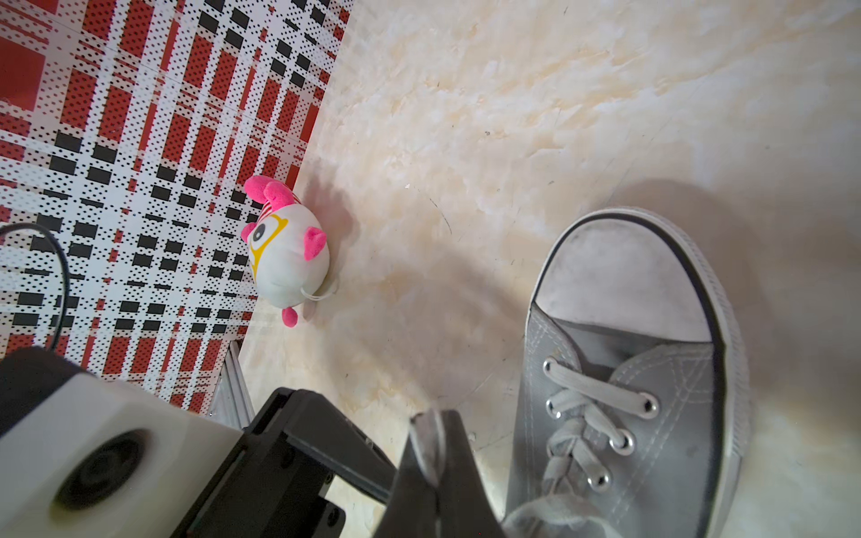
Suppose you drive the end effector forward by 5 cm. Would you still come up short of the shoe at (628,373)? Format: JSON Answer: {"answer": false}
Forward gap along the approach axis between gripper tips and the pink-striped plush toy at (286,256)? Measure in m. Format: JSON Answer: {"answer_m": 0.248}
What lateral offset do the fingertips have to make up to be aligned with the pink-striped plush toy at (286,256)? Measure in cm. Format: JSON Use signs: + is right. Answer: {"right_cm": -17.0}
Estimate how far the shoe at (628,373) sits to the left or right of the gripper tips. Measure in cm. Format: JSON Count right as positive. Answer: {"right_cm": 7.8}
